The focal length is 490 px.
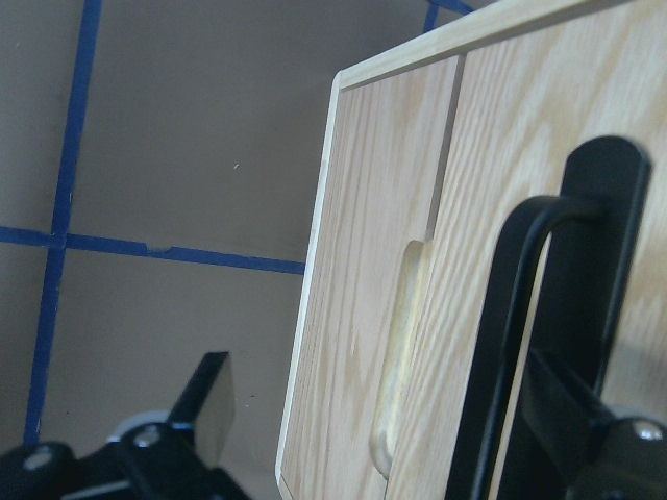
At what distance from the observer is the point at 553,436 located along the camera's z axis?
124mm

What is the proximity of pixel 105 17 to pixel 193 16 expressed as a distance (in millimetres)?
54

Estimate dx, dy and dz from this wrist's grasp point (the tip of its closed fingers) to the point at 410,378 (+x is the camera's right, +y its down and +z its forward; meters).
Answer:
(0.022, 0.025, 0.078)

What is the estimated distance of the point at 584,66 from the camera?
6.46 inches

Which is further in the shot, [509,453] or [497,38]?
[497,38]

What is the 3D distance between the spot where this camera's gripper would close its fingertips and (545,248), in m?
0.068

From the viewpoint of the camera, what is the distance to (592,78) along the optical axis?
161 mm

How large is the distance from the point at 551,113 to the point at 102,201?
0.279 metres

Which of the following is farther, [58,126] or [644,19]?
[58,126]

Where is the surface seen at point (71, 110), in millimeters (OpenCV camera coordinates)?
(-172, -88, 309)

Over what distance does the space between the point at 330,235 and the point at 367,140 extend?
0.076 m

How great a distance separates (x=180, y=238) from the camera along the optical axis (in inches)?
13.68

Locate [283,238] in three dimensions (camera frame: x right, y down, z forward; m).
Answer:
(-0.045, -0.008, 0.378)

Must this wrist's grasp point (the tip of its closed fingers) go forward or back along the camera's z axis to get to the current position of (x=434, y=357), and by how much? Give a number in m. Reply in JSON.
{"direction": "forward", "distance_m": 0.060}

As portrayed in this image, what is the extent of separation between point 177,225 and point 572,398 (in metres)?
0.291

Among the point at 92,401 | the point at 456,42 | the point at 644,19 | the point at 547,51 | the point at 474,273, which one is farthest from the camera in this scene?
the point at 92,401

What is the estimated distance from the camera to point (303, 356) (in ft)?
1.224

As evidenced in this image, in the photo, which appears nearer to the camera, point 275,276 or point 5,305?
point 5,305

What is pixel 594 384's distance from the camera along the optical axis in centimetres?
14.3

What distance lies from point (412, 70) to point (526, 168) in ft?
0.368

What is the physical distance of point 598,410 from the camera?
0.111 meters

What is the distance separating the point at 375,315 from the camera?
27.4 centimetres

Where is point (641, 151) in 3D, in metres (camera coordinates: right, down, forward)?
(0.087, -0.028, 0.141)

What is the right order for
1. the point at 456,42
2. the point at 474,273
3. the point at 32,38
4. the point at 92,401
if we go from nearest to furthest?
the point at 474,273, the point at 456,42, the point at 32,38, the point at 92,401

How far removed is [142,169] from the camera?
0.330 m

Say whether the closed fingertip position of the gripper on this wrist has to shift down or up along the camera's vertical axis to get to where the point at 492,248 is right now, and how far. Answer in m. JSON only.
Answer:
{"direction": "up", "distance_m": 0.039}

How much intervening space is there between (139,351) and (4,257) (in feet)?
0.345
